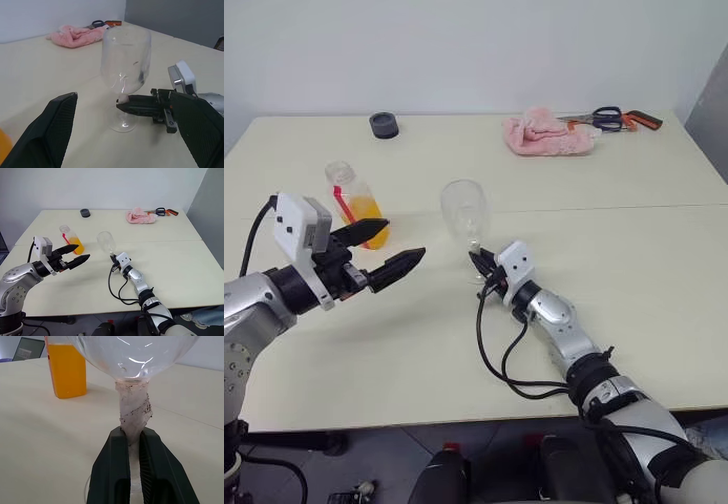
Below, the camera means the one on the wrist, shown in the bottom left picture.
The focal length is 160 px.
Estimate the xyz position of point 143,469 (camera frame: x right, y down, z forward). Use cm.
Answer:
(1.5, 2.3, 7.4)

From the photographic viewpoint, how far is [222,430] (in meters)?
0.227

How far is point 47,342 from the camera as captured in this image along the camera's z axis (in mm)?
270

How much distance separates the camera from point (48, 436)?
0.207 metres

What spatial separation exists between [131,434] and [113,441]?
0.011 metres

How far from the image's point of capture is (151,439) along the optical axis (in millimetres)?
76

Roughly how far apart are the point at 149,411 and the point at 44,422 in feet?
0.655

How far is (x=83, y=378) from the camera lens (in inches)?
12.67

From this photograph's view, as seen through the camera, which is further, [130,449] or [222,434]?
[222,434]

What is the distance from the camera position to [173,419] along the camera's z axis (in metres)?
0.250

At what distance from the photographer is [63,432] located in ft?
0.708

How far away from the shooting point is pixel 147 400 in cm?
7.5

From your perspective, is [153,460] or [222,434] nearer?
[153,460]

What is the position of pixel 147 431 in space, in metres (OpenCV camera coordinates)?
(0.018, 0.006, 0.083)

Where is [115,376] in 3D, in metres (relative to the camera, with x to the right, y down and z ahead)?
(0.002, -0.023, 0.083)

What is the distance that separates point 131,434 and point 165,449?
1.8 centimetres

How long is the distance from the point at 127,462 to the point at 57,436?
0.163m

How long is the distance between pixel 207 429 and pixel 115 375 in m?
0.206

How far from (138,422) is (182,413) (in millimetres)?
219

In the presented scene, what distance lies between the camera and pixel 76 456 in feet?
0.574
